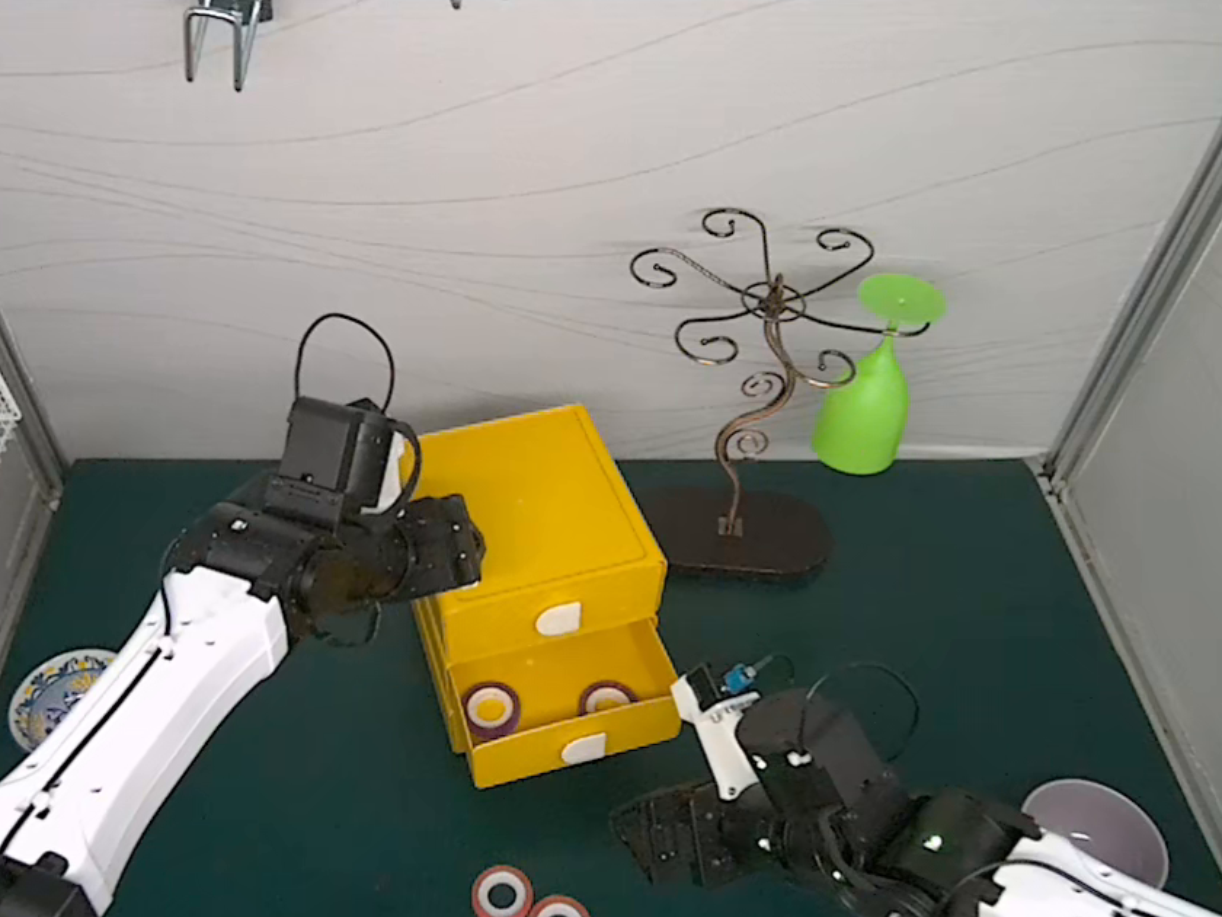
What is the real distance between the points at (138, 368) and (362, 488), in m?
0.61
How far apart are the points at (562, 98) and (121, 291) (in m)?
0.49
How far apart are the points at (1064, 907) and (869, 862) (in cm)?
10.8
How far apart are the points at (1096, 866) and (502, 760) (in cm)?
44.3
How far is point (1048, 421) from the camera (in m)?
1.24
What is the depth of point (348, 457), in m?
0.64
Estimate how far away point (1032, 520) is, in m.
1.20
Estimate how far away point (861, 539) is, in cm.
116.6
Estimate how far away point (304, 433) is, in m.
0.64
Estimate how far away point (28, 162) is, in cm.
97.6
